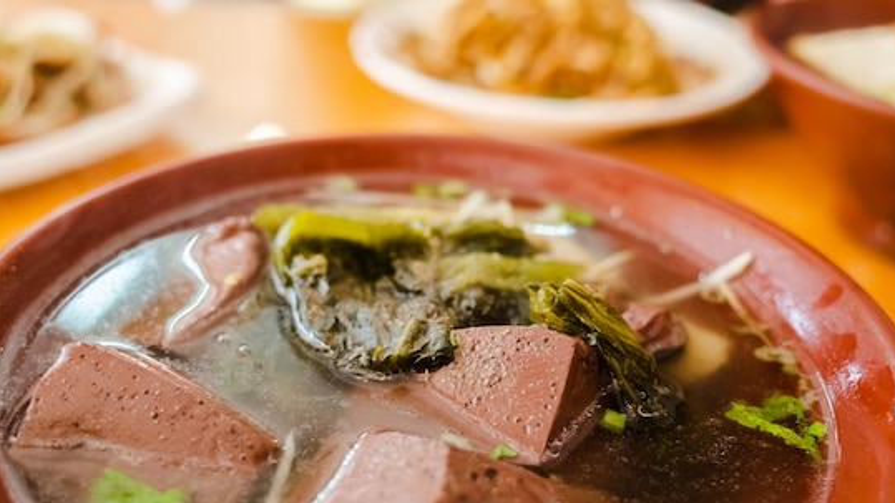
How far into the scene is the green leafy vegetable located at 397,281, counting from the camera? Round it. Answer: Looks like 0.26 m.
